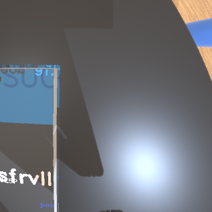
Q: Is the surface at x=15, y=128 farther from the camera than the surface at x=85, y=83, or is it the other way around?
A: the surface at x=85, y=83
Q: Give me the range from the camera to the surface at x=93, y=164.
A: about 0.142m
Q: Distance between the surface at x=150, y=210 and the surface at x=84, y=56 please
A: about 0.137m
